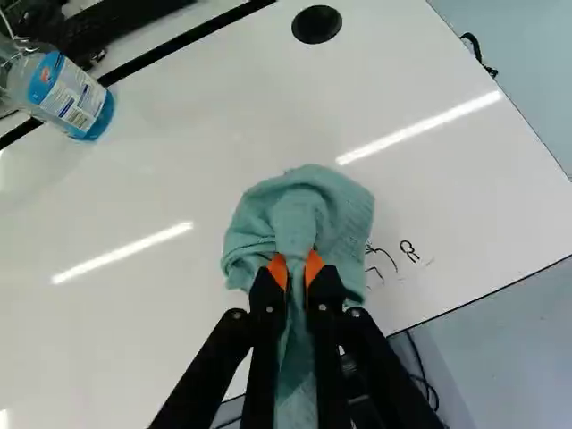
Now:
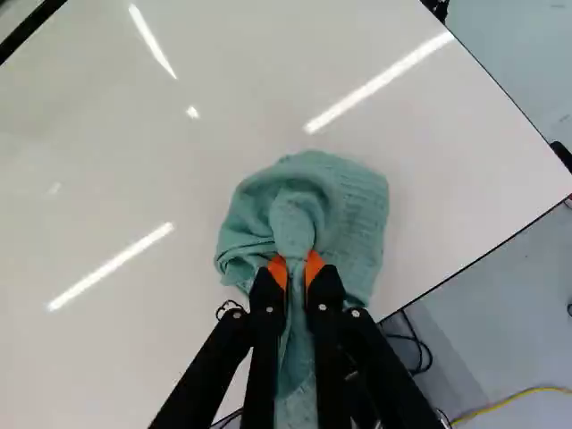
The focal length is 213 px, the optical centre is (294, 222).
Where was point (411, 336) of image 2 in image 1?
[420, 377]
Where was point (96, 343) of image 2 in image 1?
[201, 290]
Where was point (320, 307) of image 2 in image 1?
moved
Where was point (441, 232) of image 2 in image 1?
[499, 251]
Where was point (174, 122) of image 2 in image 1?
[299, 135]
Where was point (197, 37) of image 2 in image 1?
[326, 79]
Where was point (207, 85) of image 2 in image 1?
[329, 114]
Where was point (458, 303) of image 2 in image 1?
[472, 352]
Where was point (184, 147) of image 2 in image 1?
[304, 154]
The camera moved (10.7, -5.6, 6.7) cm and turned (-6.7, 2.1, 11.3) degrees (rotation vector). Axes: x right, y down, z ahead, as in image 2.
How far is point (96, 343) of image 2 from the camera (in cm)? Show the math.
In image 1: (201, 290)
Lens distortion: small
Without the rotation = (201, 290) rotated by (6.7, -2.1, -11.3) degrees = (208, 281)
Disparity in x = 208 − 96 = 112 px
Pixels from centre = 208 − 294 = -86 px
Depth = (focal length × move right − pixels from centre × move ahead) / disparity = (213 × 10.7 − (-86) × 6.7) / 112 = (2279.1 − (-576.2)) / 112 = 2855.3 / 112 = 25.5 cm
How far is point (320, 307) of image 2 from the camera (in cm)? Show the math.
In image 1: it moved, so can't triangulate
Depth ≈ 12.0 cm
